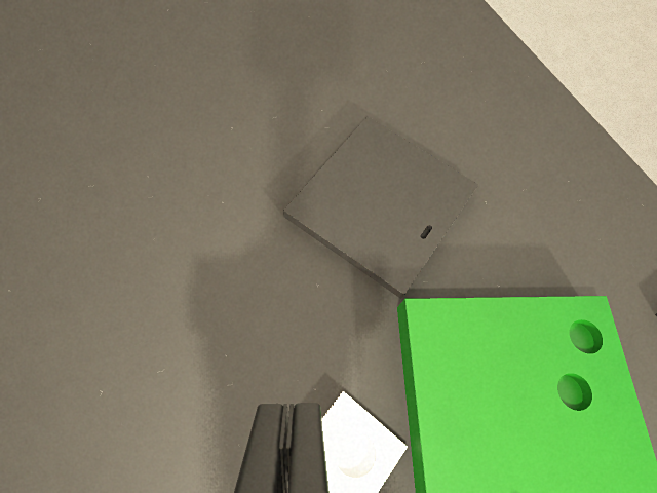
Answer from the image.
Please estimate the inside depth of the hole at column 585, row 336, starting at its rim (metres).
0.012
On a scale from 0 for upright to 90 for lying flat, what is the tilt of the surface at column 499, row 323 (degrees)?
90
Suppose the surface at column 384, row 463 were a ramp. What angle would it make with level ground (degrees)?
0
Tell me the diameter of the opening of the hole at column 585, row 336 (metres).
0.029
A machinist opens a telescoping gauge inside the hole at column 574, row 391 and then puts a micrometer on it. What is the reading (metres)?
0.029
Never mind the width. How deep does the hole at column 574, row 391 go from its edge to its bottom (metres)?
0.012
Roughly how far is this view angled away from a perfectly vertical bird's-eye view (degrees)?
23
